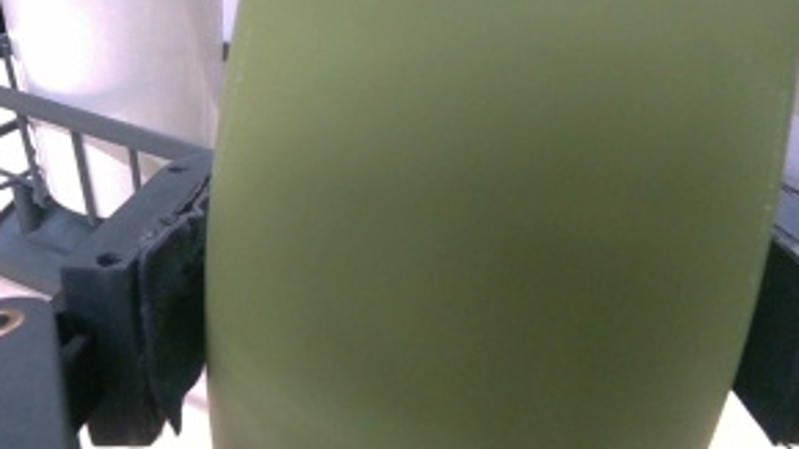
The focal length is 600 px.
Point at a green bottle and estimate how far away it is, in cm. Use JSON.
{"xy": [511, 128], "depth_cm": 5.1}
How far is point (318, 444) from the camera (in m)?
0.064
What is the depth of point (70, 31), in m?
0.207
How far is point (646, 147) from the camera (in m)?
0.051
